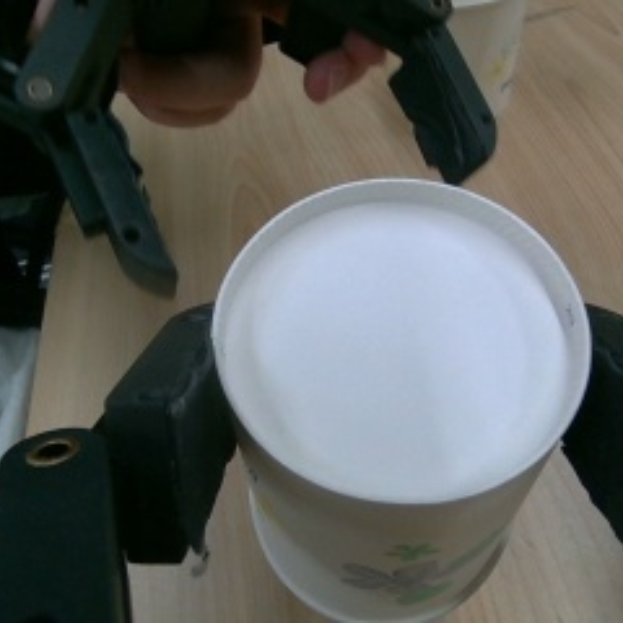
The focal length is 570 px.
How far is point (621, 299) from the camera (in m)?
0.260
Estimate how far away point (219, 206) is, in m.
0.350
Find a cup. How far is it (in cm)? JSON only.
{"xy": [398, 330], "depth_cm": 8.0}
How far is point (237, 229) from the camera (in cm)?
33.4
